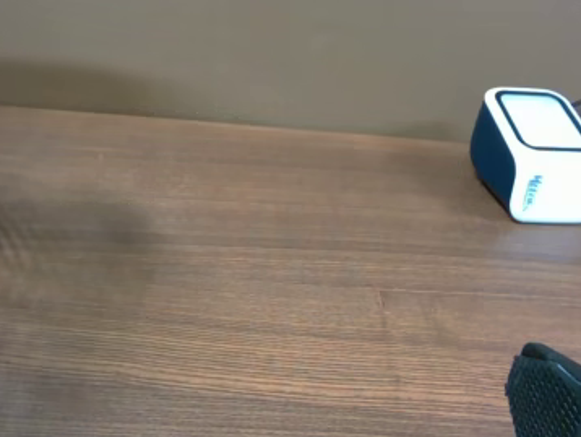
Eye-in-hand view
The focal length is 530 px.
Along the gripper's pointing direction, the white barcode scanner near (536, 153) lies ahead of the fingertips by 14 in.
To be in line with the white barcode scanner near (536, 153), the fingertips should slide 10 in to the right.
